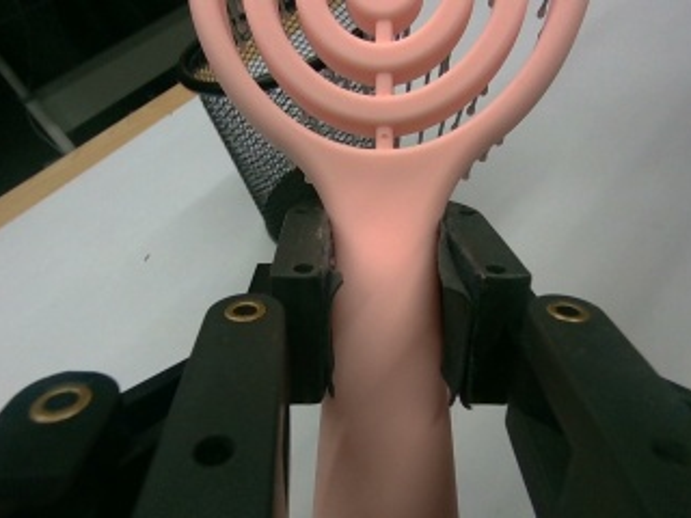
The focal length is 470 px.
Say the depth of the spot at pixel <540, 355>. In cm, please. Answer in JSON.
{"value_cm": 7.0}

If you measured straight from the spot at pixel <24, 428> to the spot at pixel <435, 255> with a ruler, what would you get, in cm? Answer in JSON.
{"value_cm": 7.3}

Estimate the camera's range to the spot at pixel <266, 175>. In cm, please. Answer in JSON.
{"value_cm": 22.6}

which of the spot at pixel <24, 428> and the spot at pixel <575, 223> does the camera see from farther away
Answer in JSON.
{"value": "spot at pixel <575, 223>"}

